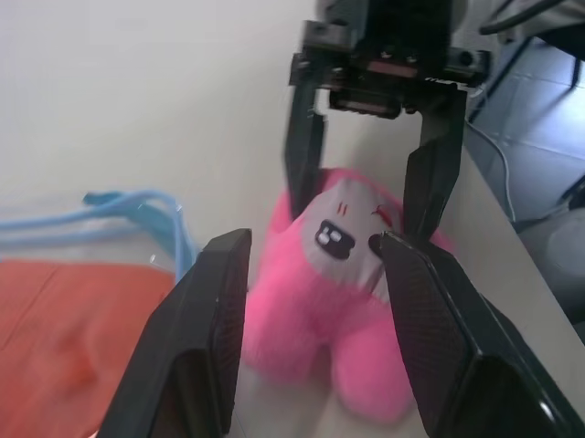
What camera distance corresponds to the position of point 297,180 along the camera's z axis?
0.16 metres

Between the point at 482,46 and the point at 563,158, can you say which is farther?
the point at 563,158

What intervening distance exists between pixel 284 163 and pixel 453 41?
0.09 m

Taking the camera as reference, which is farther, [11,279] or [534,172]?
[534,172]

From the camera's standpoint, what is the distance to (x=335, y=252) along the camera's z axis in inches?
5.64

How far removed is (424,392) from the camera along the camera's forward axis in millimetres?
73

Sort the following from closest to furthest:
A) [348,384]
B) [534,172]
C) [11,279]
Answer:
1. [348,384]
2. [11,279]
3. [534,172]

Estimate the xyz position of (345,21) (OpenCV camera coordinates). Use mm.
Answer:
(22, -82, 146)

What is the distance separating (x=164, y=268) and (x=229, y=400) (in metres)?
0.14

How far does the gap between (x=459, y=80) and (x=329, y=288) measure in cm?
10.1

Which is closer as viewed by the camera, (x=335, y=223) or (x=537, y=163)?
(x=335, y=223)

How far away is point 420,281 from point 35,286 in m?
0.20

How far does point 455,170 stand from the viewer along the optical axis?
0.15 meters

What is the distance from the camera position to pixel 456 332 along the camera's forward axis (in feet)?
0.20

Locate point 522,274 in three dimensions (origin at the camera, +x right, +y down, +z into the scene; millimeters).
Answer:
(119, 28, 185)

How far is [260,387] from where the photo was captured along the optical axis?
15.8cm

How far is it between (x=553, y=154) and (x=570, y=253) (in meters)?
0.85

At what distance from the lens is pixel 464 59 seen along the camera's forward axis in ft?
0.48

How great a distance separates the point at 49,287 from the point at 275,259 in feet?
0.42

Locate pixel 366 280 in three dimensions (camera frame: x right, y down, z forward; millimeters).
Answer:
(29, 24, 143)

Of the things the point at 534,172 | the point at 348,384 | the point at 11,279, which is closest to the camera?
the point at 348,384

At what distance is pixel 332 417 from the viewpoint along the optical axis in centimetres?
15.0

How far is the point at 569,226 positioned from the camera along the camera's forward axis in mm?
345
